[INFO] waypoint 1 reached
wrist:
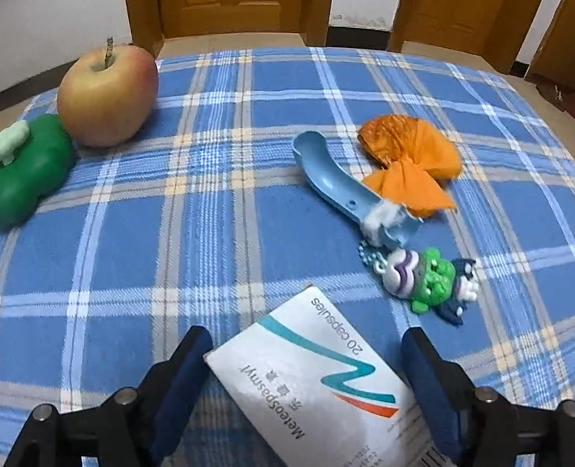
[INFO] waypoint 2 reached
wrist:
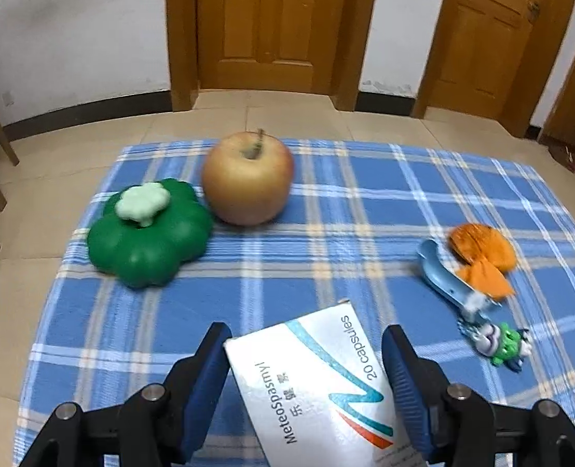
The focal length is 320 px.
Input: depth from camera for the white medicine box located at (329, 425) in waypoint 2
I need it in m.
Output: 0.087
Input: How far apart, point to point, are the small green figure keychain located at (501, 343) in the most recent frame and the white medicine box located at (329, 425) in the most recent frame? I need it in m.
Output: 0.143
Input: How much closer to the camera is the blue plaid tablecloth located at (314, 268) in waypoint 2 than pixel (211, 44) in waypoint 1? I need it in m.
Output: 1.228
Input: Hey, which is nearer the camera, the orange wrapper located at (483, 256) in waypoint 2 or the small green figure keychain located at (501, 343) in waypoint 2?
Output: small green figure keychain
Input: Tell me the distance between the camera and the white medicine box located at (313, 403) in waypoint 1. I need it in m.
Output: 0.092
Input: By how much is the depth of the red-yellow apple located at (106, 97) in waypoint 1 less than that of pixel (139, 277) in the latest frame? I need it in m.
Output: 0.039
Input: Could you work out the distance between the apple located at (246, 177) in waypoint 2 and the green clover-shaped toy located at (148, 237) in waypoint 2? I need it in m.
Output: 0.076
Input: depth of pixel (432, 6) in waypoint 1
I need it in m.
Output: 1.433
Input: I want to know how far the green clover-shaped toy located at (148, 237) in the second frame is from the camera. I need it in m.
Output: 0.195
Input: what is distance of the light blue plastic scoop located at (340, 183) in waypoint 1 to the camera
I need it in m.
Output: 0.159
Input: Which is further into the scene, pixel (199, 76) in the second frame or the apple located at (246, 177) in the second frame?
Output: pixel (199, 76) in the second frame
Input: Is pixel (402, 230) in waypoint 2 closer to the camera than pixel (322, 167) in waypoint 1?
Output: nope
